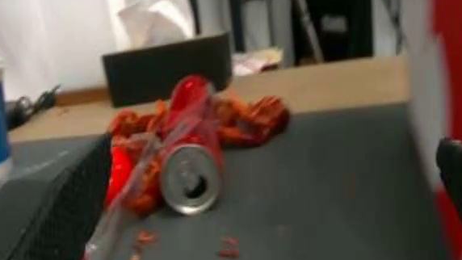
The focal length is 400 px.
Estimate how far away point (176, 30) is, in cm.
74.2
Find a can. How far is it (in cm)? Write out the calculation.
Position in the image: (191, 178)
Endpoints: (160, 183), (220, 173)
Apparent size = √((220 - 160)² + (183 - 173)²) = 61 px
Actual size ≈ 5.8 cm
Depth = focal length × actual size / apparent size = 400 × 5.8 / 61 = 38.0 cm
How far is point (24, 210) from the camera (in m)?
0.085
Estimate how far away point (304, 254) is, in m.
0.296
